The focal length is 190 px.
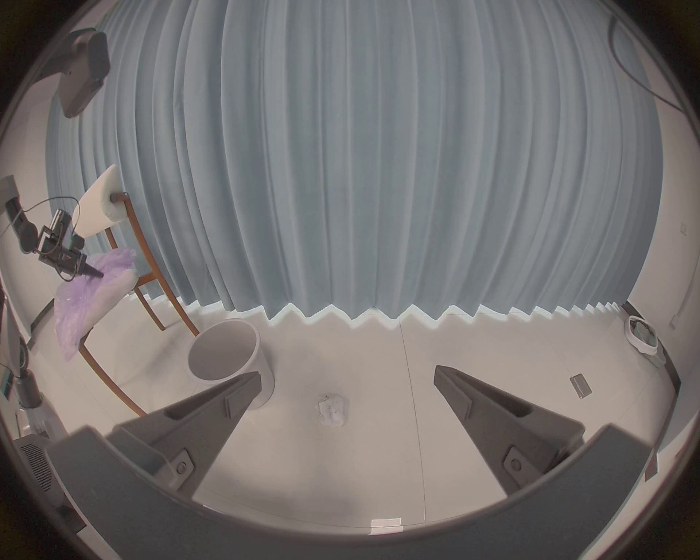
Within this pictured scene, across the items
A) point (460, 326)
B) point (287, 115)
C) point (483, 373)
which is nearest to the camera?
point (287, 115)

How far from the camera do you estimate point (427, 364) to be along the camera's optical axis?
2.007 ft

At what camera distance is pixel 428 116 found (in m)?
0.399

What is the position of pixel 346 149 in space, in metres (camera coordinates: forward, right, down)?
(0.477, -0.006, -0.381)

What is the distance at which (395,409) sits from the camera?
491mm

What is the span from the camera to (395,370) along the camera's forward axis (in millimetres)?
602

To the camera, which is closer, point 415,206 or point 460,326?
point 415,206

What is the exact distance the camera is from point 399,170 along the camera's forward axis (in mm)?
508

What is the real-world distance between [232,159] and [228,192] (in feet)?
0.571

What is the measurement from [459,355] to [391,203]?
1.989 feet

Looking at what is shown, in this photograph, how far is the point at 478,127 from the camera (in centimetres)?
37.7

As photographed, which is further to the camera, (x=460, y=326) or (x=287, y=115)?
(x=460, y=326)

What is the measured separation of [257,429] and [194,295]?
2.801 feet

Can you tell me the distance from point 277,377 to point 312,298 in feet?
1.147

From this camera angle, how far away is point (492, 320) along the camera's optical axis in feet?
2.439

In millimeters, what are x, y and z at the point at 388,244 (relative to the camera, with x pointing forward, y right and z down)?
(662, 144, -133)

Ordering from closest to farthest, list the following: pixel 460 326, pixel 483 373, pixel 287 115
1. pixel 287 115
2. pixel 483 373
3. pixel 460 326

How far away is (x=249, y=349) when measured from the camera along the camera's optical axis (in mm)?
602

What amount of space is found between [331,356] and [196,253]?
79.4 cm

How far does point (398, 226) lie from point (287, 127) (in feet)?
1.523

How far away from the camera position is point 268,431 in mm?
440

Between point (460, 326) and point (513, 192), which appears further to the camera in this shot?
point (460, 326)

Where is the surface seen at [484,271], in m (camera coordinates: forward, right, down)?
(0.669, 0.558, -0.039)
